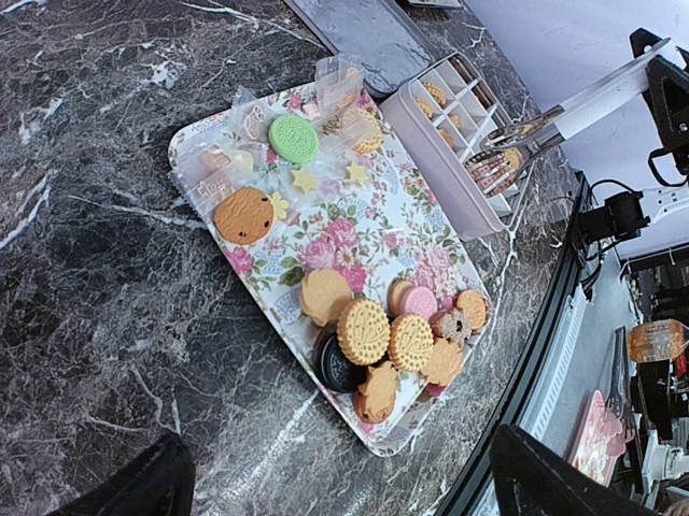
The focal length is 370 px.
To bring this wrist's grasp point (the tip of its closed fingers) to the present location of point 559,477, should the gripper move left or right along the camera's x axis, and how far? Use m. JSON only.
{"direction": "right", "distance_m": 0.045}

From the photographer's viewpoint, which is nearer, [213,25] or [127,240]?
[127,240]

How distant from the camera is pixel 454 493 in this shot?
1.018 ft

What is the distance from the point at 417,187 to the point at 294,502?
303 millimetres

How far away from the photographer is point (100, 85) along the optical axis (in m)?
0.217

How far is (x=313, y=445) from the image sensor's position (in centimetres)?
25.0

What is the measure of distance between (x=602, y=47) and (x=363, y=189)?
0.701 meters

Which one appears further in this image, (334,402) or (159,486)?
(334,402)

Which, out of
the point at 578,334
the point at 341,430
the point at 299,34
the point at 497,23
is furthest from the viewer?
the point at 497,23

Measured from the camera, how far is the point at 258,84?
29.4 centimetres

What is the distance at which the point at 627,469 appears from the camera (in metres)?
0.660

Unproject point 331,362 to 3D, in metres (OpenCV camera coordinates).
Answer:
(-0.003, 0.071, 0.249)

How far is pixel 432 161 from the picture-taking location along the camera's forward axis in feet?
1.142

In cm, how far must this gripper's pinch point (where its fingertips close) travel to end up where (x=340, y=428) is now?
18.8

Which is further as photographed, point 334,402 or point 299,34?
point 299,34

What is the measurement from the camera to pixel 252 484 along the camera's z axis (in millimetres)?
218

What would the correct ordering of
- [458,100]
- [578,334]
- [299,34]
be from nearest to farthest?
[299,34], [458,100], [578,334]

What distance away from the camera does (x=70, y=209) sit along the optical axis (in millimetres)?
194

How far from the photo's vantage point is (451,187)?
35.2 centimetres

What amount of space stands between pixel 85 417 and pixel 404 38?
53.6 centimetres

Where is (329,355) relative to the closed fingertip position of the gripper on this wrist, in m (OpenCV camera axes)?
(-0.006, 0.012, 0.157)

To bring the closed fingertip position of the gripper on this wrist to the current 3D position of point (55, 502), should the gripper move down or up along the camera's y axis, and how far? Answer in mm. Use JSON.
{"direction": "down", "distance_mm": 94}

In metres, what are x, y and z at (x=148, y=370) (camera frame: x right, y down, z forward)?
(-0.116, 0.069, 0.202)

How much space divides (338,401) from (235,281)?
0.117 metres

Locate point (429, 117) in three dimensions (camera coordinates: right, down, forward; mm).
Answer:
(94, -142, 344)

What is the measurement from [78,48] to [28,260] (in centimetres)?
17.1

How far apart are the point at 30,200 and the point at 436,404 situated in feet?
1.207
